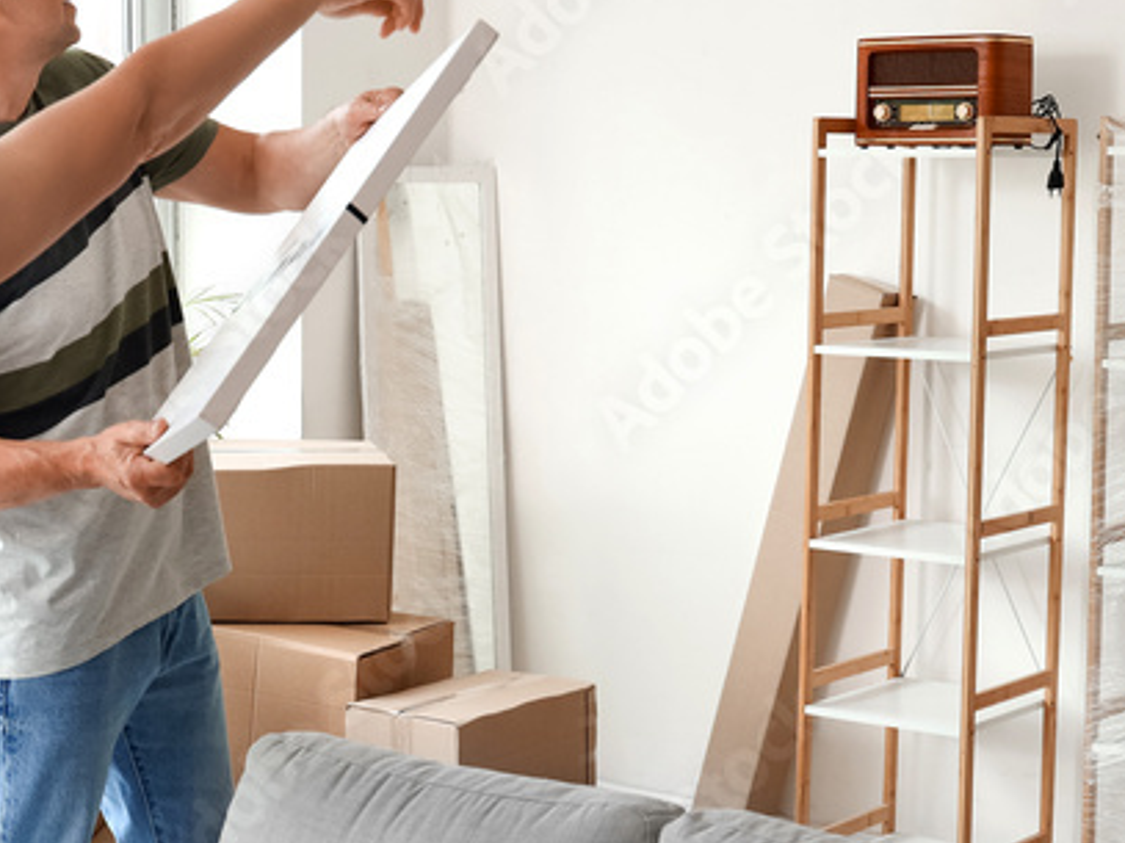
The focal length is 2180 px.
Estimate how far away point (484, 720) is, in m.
3.455
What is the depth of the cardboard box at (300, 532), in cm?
353.3
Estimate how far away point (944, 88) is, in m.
3.607
